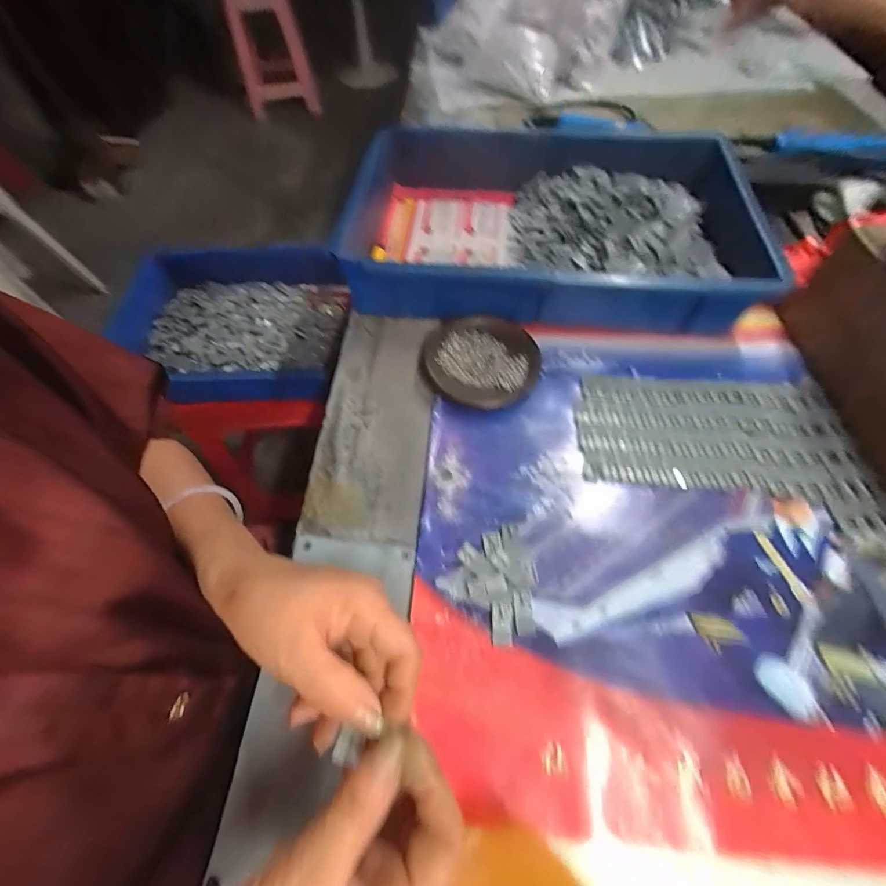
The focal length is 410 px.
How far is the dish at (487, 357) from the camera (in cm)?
41.0
